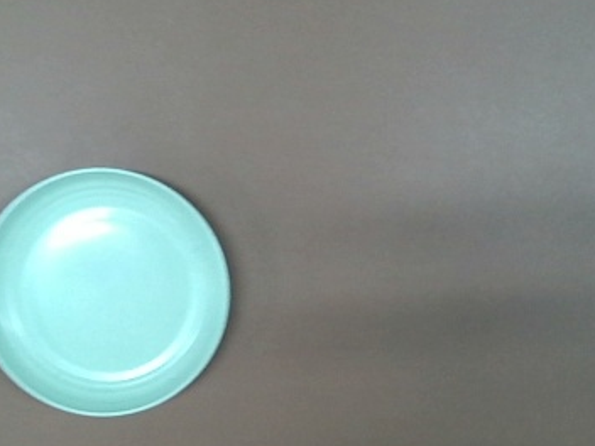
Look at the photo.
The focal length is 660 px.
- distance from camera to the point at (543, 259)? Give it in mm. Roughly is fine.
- 576 mm
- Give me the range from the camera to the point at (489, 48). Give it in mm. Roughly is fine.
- 559 mm
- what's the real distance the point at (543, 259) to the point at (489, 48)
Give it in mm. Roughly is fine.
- 182 mm
